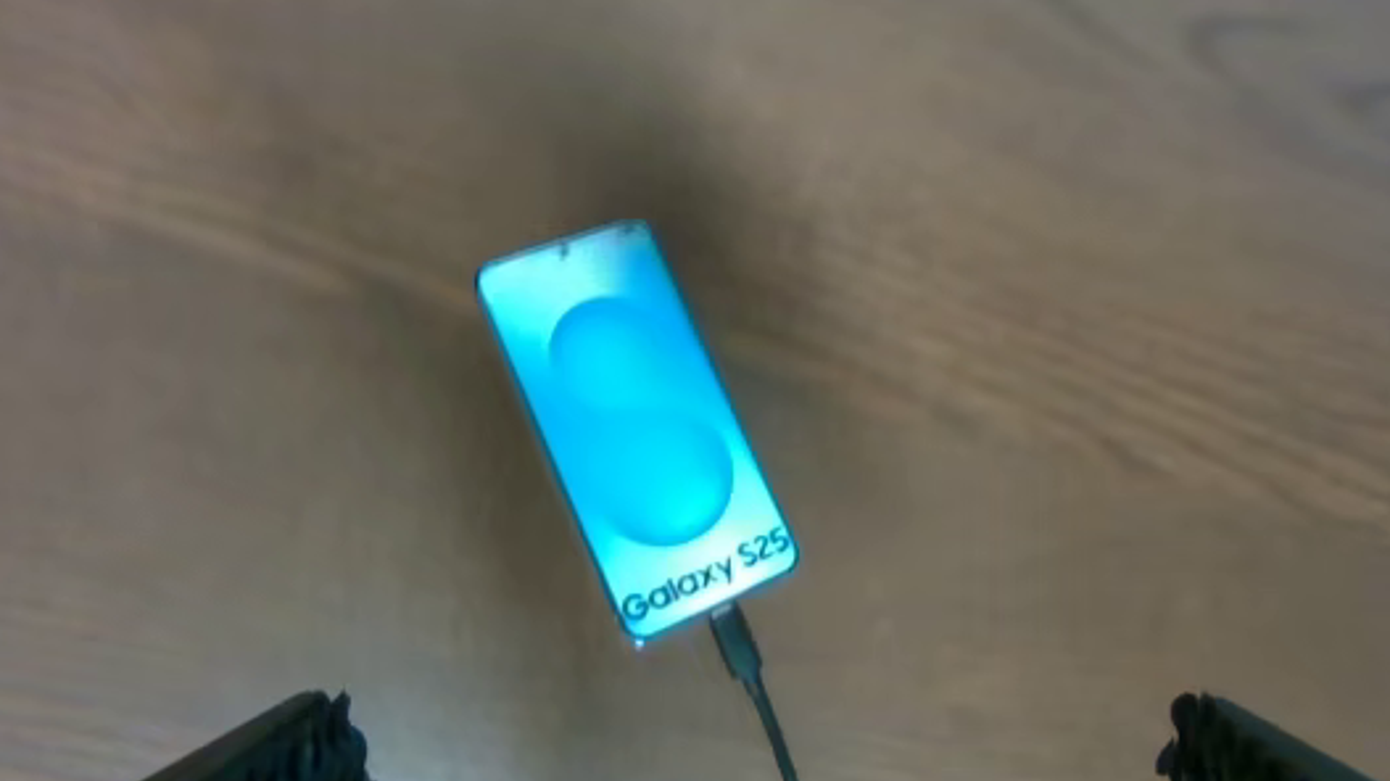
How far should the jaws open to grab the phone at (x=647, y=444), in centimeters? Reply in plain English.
The span of the phone at (x=647, y=444) from edge to edge is 6.7 centimeters.
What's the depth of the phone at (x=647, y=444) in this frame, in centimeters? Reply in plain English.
The range from the camera to the phone at (x=647, y=444) is 30.6 centimeters.
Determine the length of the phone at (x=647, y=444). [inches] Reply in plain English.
The overall length of the phone at (x=647, y=444) works out to 5.7 inches.
